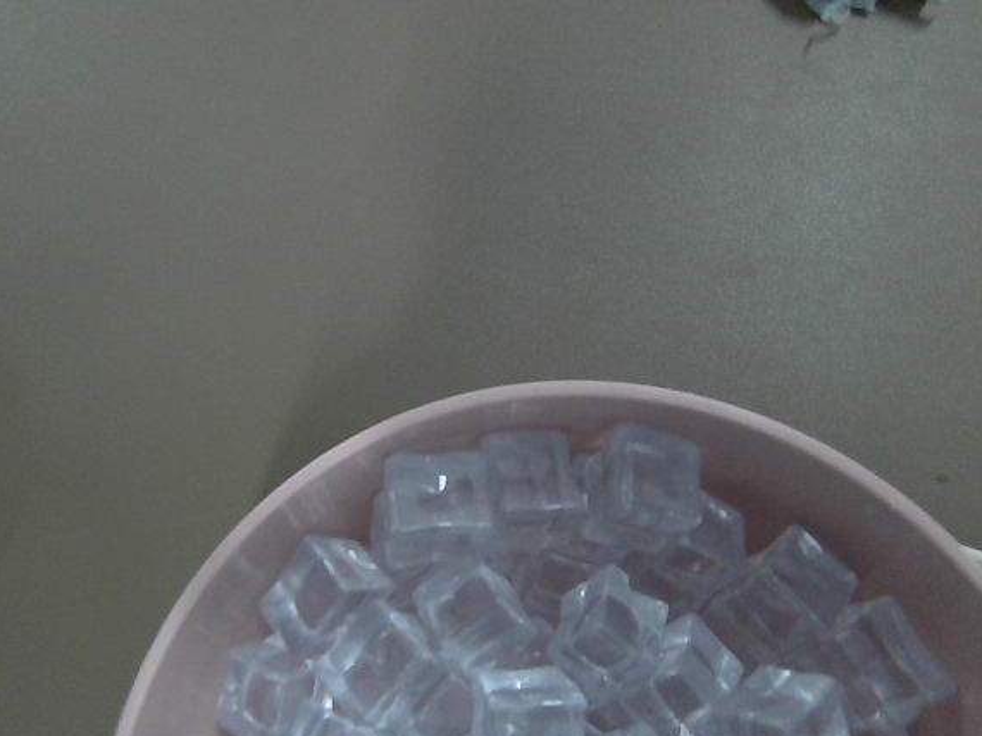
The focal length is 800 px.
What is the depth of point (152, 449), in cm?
29.4
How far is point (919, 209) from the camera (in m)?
0.272
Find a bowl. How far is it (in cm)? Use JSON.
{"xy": [784, 478], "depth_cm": 17.7}
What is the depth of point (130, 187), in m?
0.317
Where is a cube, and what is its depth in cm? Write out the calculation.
Position in the image: (333, 576)
Opposite edges: (276, 629), (364, 548)
Size in the image = sqrt((364 - 276)^2 + (629 - 548)^2) = 120 px
True size ≈ 3.0 cm
Depth = focal length * true size / size in the image = 800 * 3.0 / 120 = 20.0 cm
